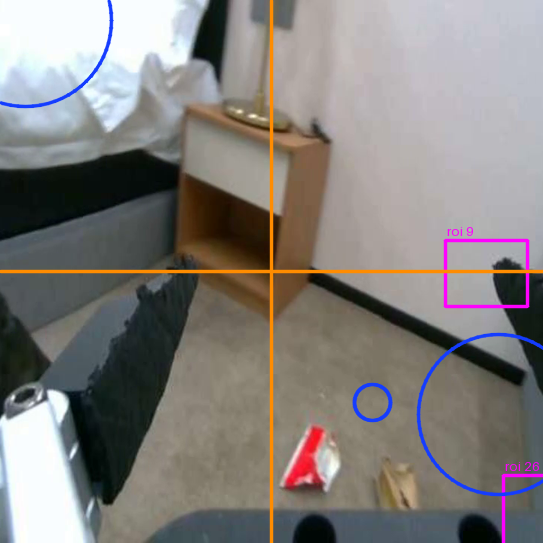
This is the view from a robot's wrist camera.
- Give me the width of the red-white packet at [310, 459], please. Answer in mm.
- 104 mm
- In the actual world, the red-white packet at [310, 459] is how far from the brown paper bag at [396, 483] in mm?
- 190 mm
